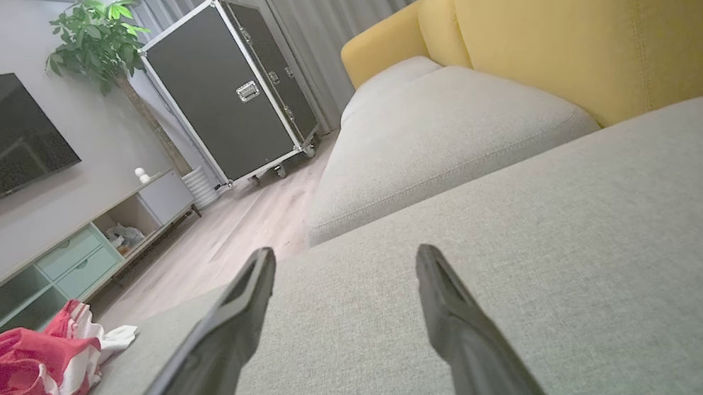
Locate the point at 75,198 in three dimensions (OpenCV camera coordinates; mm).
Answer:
(-2037, 6, 2476)

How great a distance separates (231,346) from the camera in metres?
0.07

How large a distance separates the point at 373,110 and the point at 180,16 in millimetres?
3242

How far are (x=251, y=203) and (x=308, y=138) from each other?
0.76m

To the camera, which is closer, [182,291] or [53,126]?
[182,291]

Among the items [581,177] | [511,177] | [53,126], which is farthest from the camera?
[53,126]

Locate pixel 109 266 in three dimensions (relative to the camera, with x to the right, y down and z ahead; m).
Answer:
(-1.555, 0.437, 2.134)

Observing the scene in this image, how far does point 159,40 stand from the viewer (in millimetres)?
2517

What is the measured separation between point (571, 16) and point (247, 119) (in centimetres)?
243.2

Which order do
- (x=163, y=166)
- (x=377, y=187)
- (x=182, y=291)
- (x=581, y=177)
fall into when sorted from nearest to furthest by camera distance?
(x=581, y=177)
(x=377, y=187)
(x=182, y=291)
(x=163, y=166)

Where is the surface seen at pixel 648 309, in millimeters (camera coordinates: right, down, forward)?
(169, 64, 193)

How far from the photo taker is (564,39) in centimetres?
64.2

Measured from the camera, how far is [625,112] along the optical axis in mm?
557

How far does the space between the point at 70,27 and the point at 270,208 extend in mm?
2296

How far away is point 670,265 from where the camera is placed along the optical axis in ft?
0.69

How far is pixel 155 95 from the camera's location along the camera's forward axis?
3.70 meters

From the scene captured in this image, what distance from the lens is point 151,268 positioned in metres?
2.41

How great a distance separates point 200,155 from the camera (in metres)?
3.96

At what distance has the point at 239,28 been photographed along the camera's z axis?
252.7 centimetres

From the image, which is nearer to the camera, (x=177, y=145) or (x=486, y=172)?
(x=486, y=172)

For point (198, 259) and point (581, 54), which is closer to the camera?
point (581, 54)

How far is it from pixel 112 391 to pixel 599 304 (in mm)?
497

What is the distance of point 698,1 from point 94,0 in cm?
382.8
